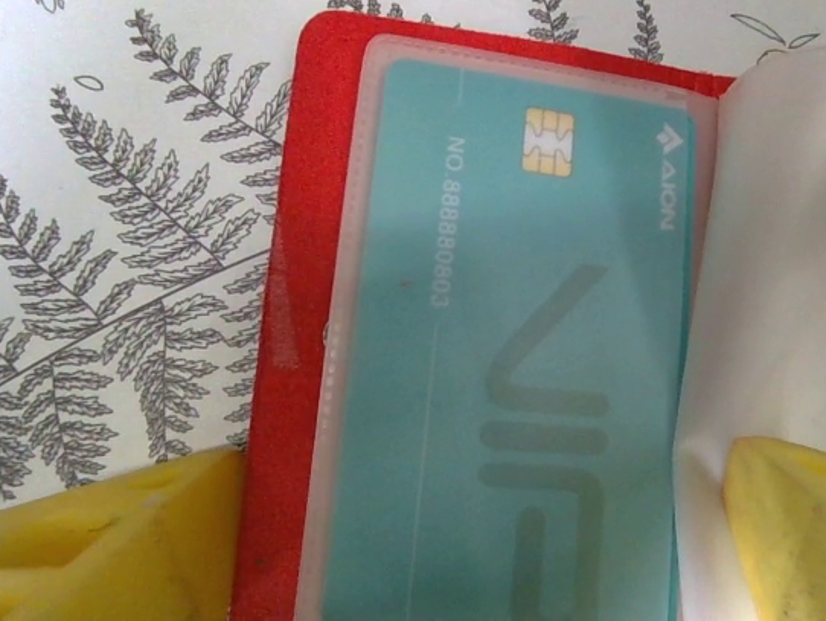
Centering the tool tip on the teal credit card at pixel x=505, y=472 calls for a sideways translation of 0.3 cm right.
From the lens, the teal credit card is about 8.8 cm away.
